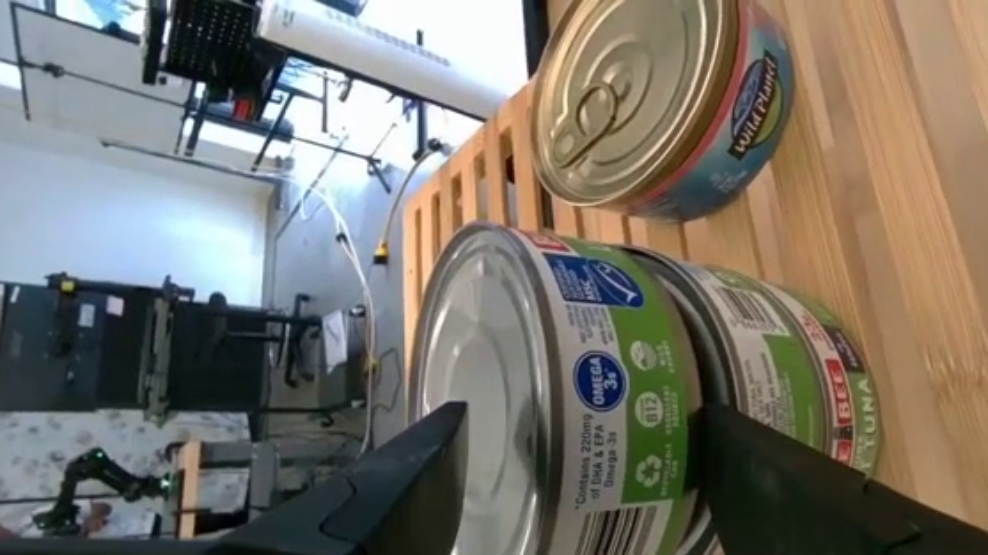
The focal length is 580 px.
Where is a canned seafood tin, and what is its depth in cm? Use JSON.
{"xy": [664, 78], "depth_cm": 17.1}
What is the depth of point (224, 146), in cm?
378.3
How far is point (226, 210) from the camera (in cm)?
397.3
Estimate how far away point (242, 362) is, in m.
3.283
